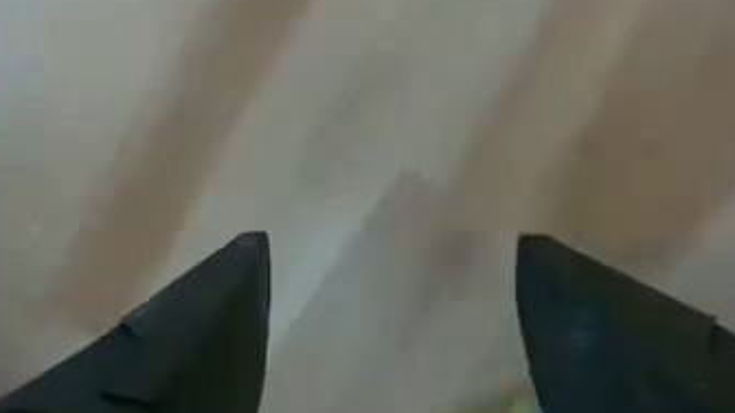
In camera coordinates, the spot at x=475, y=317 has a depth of one hundred twenty-seven millimetres.
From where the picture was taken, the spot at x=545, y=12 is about one hundred six millimetres away.
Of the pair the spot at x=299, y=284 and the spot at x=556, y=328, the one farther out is the spot at x=299, y=284.
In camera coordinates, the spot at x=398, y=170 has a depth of one hundred twenty millimetres.
